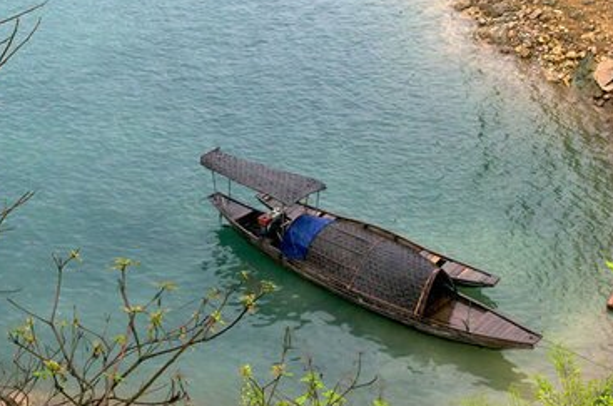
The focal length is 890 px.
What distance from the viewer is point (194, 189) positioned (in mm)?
27676

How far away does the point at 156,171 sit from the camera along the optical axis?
2835cm

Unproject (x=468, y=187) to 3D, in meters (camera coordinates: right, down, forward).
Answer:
(4.99, -0.46, 27.55)

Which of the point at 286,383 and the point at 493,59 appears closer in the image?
the point at 286,383

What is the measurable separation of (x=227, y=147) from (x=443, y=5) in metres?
12.0

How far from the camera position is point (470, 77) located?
32118mm

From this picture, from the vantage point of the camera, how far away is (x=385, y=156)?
28.9m

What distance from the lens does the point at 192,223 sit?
26.5 meters

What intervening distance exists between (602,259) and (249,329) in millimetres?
9946

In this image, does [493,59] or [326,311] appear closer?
[326,311]

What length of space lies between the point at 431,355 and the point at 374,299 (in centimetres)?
200

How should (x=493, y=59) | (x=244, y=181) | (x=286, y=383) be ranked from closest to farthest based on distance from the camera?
(x=286, y=383), (x=244, y=181), (x=493, y=59)

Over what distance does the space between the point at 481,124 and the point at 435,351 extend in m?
10.3

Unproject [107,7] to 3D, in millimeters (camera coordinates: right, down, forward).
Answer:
(-8060, -7922, 36122)

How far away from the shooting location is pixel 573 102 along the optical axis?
30303 millimetres

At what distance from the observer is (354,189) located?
90.4 ft

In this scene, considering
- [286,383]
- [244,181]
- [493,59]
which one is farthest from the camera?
[493,59]

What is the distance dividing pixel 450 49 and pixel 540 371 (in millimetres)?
15267

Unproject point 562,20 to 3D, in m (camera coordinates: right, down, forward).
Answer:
(9.24, -6.58, 32.35)

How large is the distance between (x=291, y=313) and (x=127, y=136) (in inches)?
387

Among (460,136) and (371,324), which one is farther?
(460,136)

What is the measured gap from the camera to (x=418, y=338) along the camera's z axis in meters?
22.7

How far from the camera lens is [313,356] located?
2211cm
